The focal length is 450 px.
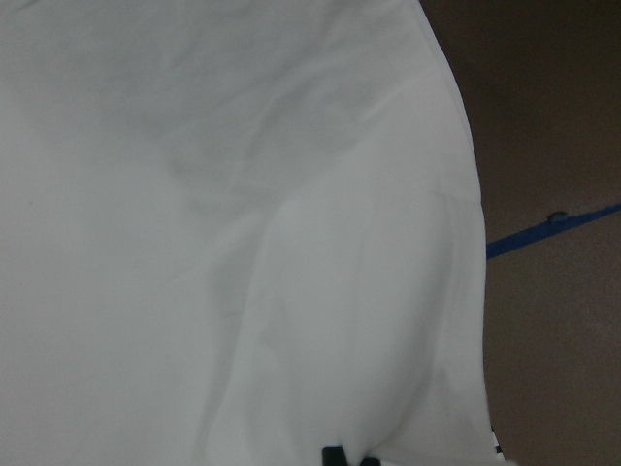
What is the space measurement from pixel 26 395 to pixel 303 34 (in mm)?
282

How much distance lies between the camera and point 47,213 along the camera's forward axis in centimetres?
29.6

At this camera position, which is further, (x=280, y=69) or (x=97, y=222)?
(x=97, y=222)

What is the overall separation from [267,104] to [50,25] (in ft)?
0.473

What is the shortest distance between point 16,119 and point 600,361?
41.0 centimetres

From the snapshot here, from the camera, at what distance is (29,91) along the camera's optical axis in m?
0.290

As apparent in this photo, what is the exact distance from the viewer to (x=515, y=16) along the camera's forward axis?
246 millimetres

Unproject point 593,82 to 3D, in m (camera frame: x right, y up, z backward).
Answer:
(0.157, 0.084, -0.250)

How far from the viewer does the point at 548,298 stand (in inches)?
11.08

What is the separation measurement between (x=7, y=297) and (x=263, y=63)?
22.6cm

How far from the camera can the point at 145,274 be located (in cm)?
29.4

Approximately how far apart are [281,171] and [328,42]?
79mm

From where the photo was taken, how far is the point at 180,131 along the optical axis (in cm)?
28.0

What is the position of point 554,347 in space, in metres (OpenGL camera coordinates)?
(0.155, -0.074, -0.287)

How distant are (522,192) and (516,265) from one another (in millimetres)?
45

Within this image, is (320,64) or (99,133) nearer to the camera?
(320,64)

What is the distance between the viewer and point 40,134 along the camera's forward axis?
0.292 meters

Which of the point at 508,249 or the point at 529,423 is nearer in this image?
the point at 508,249

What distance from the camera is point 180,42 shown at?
0.267 m

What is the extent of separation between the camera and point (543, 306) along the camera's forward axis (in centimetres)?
28.3

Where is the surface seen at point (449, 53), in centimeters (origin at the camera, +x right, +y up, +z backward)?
(7.8, 10.1, -25.5)
